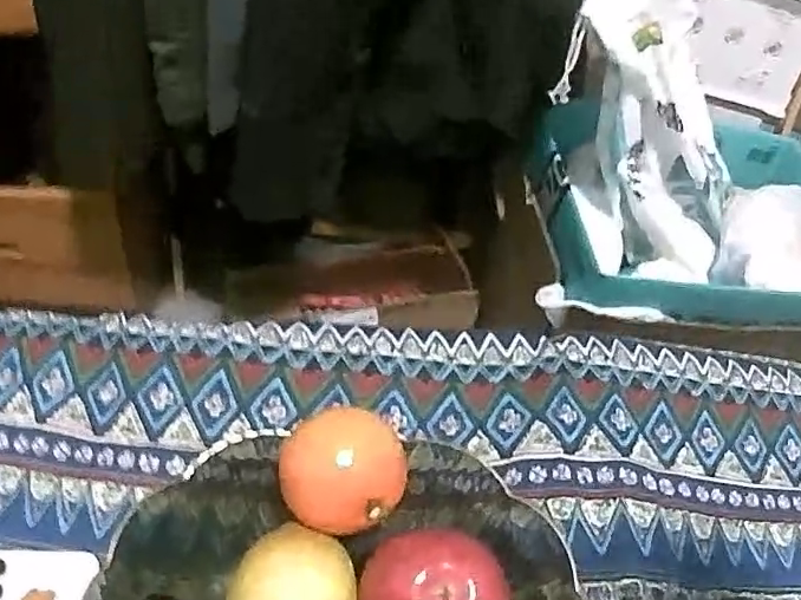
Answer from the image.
Query: Does a band rising from the image's bottom edge touch the orange @ (342, 469) before it touches the red apple?
Result: no
Query: After exchanging the two side halves of this picture, would the left half contain the part of the teal bin @ (697, 295)?
Result: yes
